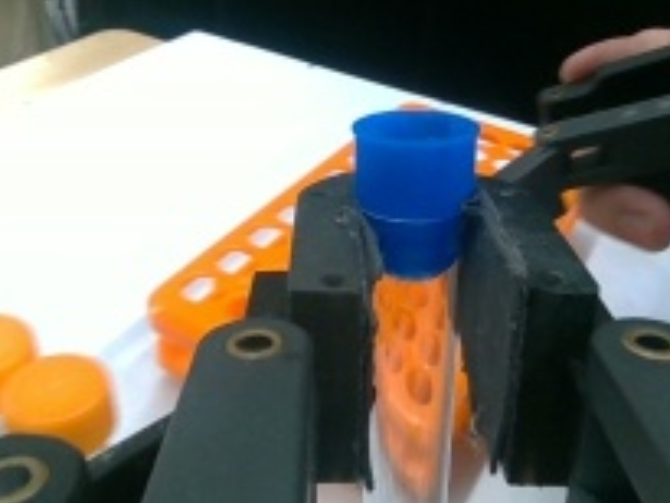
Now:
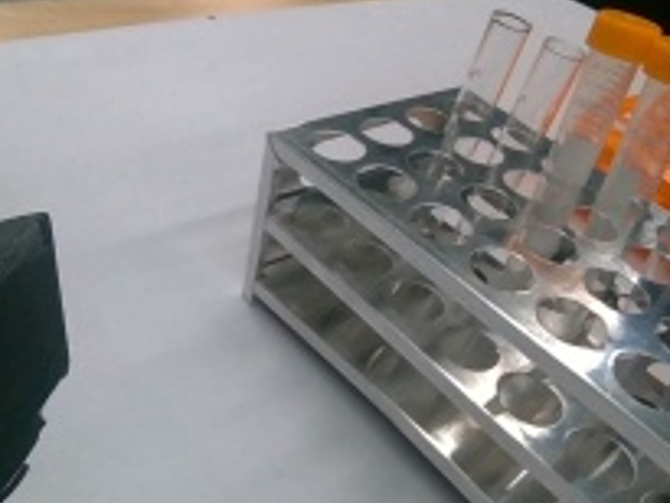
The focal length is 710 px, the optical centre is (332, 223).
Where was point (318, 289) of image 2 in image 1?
out of view
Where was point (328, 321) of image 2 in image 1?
out of view
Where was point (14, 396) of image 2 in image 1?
on the gripper
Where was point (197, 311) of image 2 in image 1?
out of view
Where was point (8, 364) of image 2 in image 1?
on the gripper
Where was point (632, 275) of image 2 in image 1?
out of view
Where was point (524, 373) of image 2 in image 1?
out of view
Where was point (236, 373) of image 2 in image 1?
out of view
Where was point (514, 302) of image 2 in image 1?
out of view
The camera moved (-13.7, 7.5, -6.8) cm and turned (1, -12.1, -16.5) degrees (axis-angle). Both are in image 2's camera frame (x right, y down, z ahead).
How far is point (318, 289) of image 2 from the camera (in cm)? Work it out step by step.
In image 1: out of view, so can't triangulate
Depth by eye ≈ 26.2 cm
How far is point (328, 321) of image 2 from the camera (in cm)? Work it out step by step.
In image 1: out of view, so can't triangulate
Depth by eye ≈ 24.9 cm
